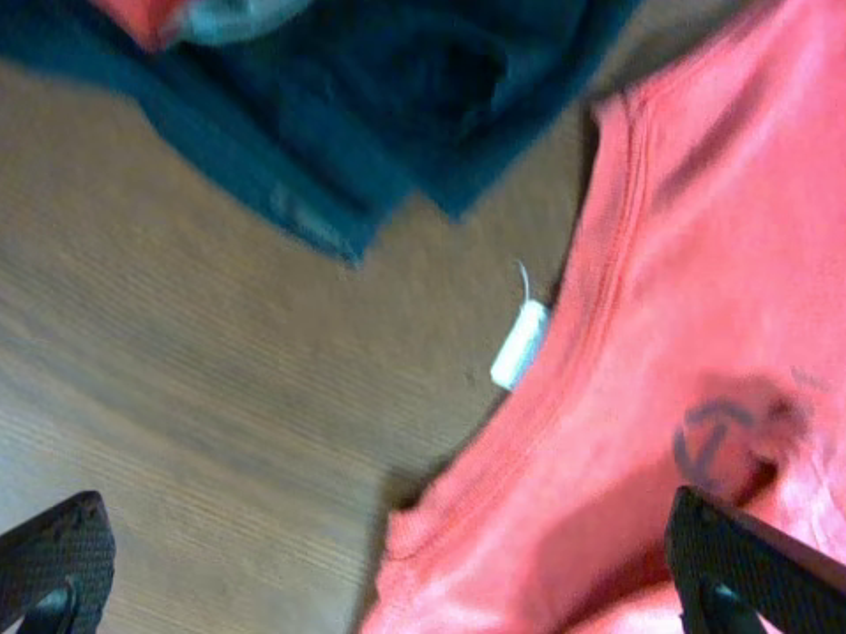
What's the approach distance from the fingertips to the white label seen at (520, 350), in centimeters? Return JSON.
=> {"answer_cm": 12.0}
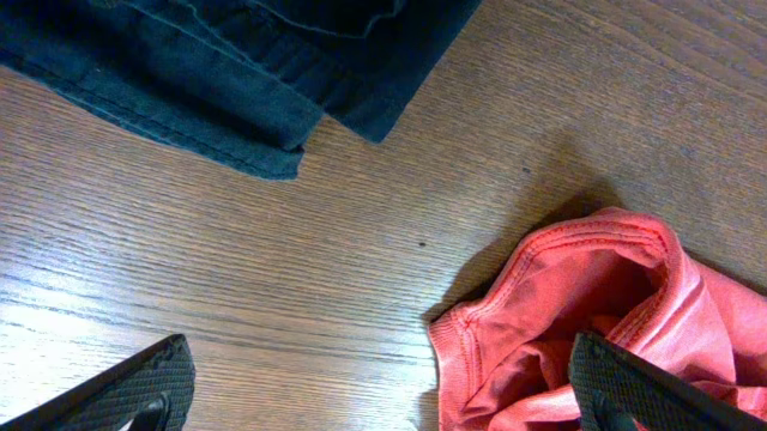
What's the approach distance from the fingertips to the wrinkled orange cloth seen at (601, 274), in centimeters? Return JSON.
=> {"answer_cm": 7.3}
